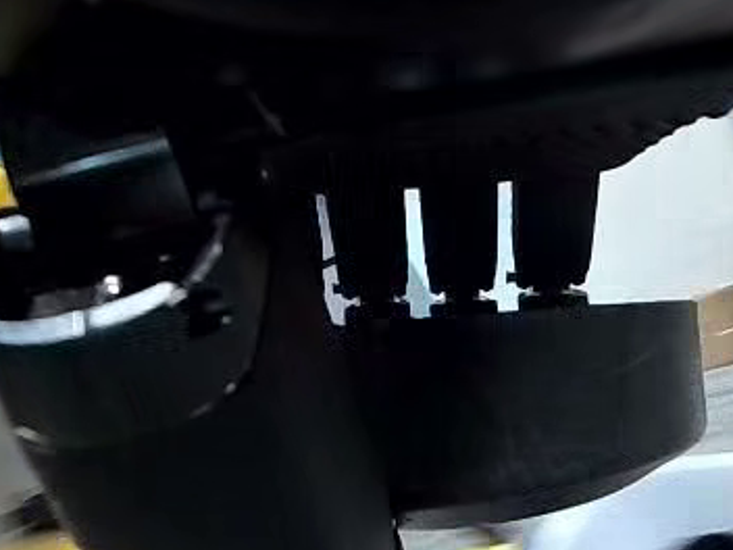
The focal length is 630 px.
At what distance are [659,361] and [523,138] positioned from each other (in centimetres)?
4.4

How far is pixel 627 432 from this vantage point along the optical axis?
0.09m

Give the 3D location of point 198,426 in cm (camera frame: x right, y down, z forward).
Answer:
(-1.7, 1.6, 6.5)

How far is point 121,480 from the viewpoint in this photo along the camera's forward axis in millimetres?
66

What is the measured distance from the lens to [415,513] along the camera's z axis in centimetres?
8.3

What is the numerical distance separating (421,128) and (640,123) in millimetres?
27

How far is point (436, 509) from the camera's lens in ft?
0.27

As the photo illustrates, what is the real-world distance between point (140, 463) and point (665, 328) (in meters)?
0.08

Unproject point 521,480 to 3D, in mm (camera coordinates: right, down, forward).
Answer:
(22, 29, 84)

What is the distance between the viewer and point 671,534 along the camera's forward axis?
0.43m

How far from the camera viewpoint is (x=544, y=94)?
0.207 feet

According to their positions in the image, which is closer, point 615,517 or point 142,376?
point 142,376

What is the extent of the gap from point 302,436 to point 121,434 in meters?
0.02

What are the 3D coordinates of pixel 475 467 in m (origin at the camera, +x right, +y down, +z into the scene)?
(0.015, 0.026, 0.083)

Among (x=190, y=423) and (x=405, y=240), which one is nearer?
(x=190, y=423)

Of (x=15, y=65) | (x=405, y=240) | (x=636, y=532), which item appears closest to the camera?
(x=15, y=65)

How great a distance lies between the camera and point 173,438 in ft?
0.21

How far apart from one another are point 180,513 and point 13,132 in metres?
0.04

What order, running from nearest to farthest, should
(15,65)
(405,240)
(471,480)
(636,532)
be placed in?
(15,65) → (471,480) → (405,240) → (636,532)

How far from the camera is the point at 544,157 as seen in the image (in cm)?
8.1

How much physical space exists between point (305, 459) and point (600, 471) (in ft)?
0.15

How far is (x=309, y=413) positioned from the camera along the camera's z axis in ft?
0.23

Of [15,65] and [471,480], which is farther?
[471,480]
